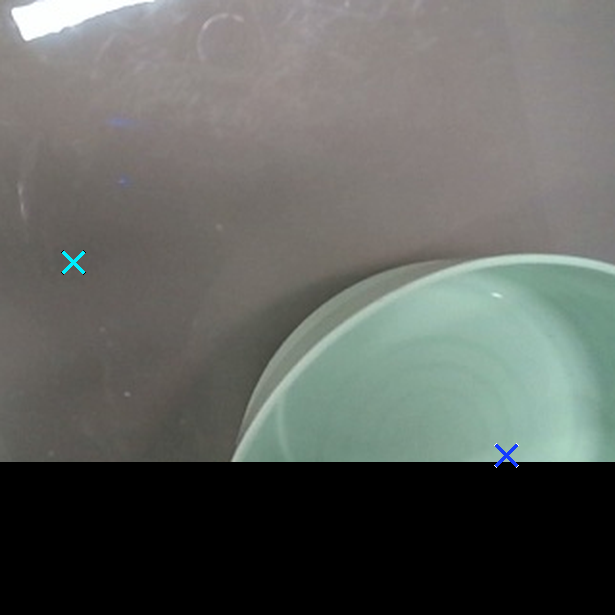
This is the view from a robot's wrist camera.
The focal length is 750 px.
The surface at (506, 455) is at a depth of 20 centimeters.
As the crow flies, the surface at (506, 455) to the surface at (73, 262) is 12 centimeters.
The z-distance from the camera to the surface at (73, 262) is 17 centimeters.
